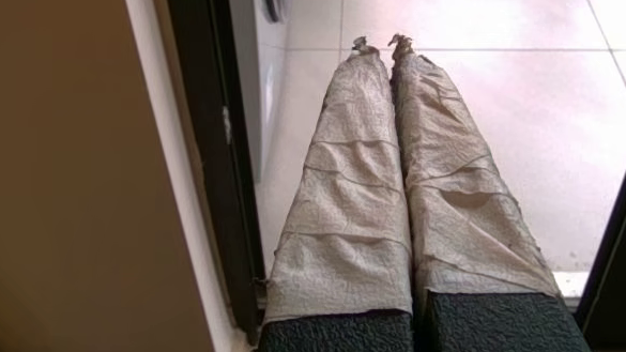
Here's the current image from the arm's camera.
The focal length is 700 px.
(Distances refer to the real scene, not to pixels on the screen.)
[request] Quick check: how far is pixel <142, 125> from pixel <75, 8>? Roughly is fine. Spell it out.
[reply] One hundred ten millimetres.
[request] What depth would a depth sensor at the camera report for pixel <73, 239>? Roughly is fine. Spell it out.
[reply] Six hundred thirty millimetres.
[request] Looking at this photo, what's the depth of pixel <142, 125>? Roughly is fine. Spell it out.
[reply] Five hundred thirty-eight millimetres.
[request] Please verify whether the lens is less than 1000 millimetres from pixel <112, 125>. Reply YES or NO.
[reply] YES.
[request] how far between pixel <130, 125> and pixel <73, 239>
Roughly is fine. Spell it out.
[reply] One hundred fifty-one millimetres.
